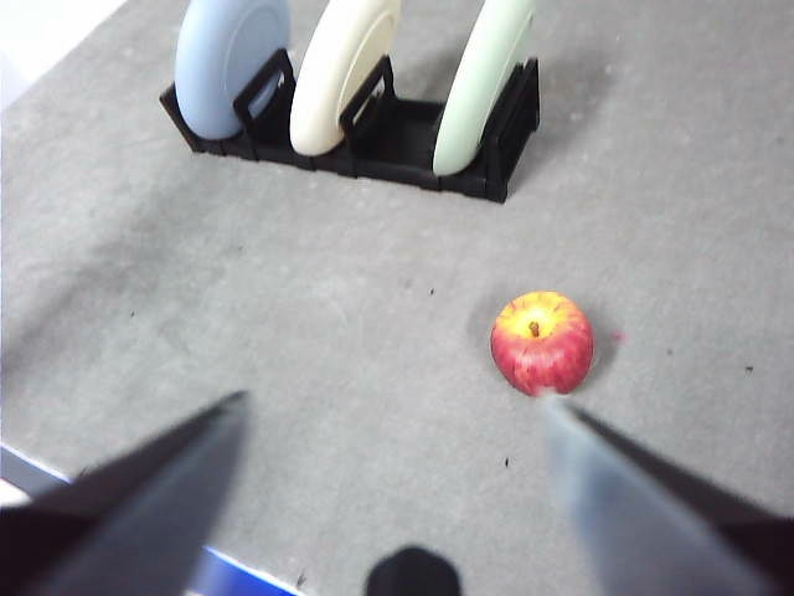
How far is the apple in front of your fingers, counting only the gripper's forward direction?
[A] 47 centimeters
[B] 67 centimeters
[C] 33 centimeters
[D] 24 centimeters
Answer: [D] 24 centimeters
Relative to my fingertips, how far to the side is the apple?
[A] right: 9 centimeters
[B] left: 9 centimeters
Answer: [A] right: 9 centimeters
